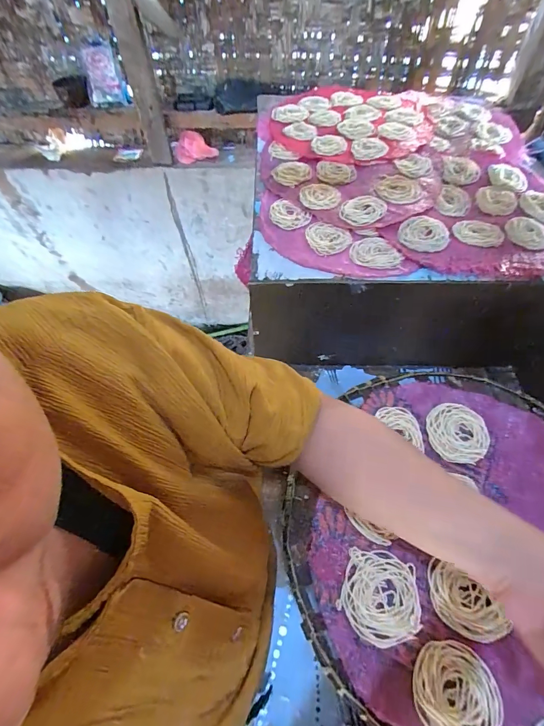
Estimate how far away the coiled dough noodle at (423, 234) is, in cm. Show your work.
Endpoints: (397, 234), (449, 234)
Actual span ≈ 8.4 cm
Apparent span = 449 - 397 = 52 px
Focal length ≈ 360 px
Depth = focal length * actual span / apparent span = 360 * 8.4 / 52 = 58.2 cm
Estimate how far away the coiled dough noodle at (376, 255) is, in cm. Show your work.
Endpoints: (348, 254), (403, 257)
Actual span ≈ 8.6 cm
Apparent span = sqrt((403 - 348)^2 + (257 - 254)^2) = 55 px
Depth = focal length * actual span / apparent span = 360 * 8.6 / 55 = 56.3 cm
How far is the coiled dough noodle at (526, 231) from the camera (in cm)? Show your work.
Endpoints: (504, 230), (543, 230)
Actual span ≈ 6.3 cm
Apparent span = 543 - 504 = 39 px
Depth = focal length * actual span / apparent span = 360 * 6.3 / 39 = 58.2 cm
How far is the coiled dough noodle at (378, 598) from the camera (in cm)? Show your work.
Endpoints: (378, 550), (378, 648)
Actual span ≈ 9.6 cm
Apparent span = 648 - 550 = 98 px
Depth = focal length * actual span / apparent span = 360 * 9.6 / 98 = 35.3 cm
